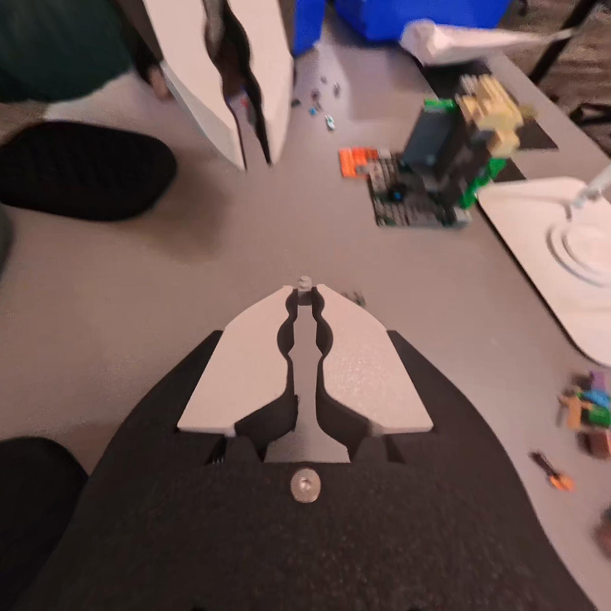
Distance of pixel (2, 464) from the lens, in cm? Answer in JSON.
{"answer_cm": 15.2}
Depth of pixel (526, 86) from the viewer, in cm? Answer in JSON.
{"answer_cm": 44.9}
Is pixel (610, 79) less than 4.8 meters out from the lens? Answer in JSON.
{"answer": true}
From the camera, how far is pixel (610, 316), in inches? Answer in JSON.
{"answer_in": 9.5}
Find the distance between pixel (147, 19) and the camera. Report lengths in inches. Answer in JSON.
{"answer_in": 4.7}
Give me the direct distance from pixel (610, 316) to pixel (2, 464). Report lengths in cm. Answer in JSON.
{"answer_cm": 48.1}
